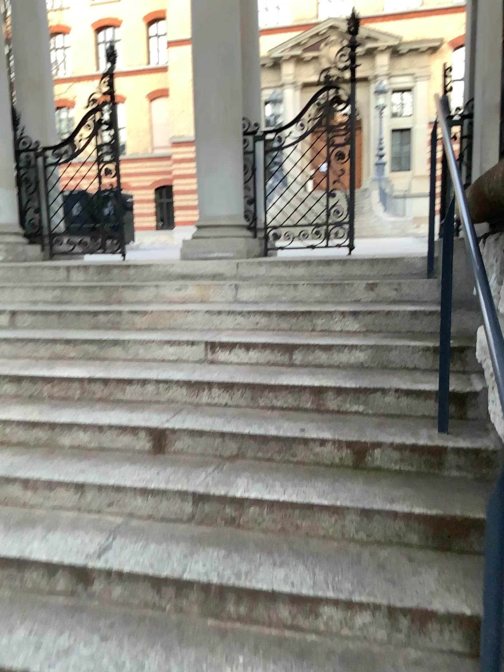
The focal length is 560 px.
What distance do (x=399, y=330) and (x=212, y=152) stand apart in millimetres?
2261

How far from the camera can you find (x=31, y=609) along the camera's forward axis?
187 centimetres

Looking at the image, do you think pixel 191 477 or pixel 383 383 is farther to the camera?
pixel 383 383

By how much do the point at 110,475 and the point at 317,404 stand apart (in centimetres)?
100

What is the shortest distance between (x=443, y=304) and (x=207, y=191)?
95.3 inches

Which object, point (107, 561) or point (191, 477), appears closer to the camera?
point (107, 561)

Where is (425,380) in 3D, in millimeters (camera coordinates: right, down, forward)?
(850, 254, 2717)

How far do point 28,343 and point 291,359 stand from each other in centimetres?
165

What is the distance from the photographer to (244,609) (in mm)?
1742

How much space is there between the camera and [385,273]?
369cm

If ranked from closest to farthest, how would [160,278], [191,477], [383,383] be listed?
[191,477]
[383,383]
[160,278]

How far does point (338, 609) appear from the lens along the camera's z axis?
5.65 feet

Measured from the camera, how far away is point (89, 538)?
206 cm

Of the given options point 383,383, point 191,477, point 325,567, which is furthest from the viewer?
point 383,383

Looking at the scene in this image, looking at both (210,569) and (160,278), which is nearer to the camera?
(210,569)

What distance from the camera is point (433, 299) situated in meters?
3.34

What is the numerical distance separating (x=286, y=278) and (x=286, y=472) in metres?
1.73

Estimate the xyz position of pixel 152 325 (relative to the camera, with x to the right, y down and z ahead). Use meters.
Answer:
(-0.62, -0.02, 3.51)

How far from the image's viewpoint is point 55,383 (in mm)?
2982

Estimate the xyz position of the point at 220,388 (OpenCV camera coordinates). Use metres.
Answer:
(-0.16, 0.31, 2.85)

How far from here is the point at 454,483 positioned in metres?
2.15

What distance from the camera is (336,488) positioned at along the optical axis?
2.18 m

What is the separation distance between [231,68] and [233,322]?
2301 mm
